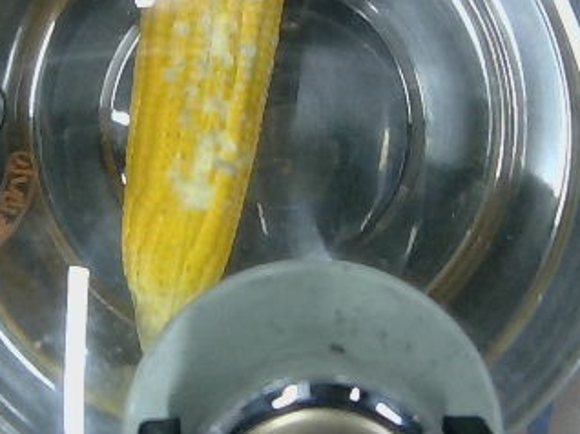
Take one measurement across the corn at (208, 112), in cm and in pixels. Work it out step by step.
Real span ~ 4.6 cm
Opposite edges: (132, 100), (260, 121)
Span in the image = sqrt((260 - 132)**2 + (121 - 100)**2) = 130 px
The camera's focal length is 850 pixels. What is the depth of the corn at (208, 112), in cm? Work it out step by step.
Depth = focal length * real span / span in the image = 850 * 4.6 / 130 = 30.1 cm
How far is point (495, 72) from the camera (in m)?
0.29
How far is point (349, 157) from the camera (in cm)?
33.3
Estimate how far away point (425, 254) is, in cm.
30.9
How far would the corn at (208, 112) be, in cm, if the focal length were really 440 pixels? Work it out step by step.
Depth = focal length * real span / span in the image = 440 * 4.6 / 130 = 15.6 cm
